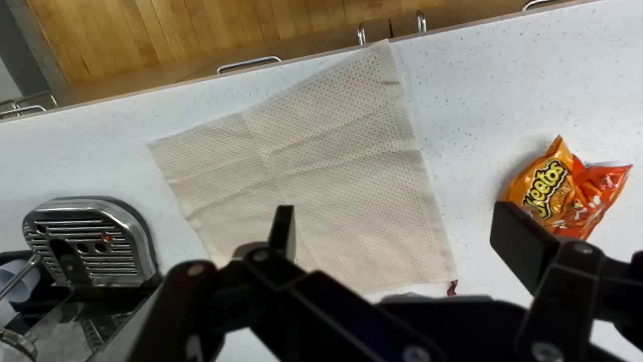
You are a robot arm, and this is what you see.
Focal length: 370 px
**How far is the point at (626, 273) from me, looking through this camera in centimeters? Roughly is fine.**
Approx. 11 cm

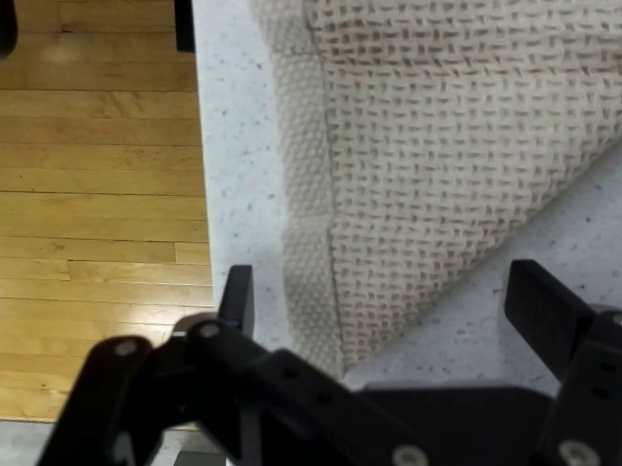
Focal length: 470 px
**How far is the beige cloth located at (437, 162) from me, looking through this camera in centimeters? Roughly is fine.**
Approx. 15 cm

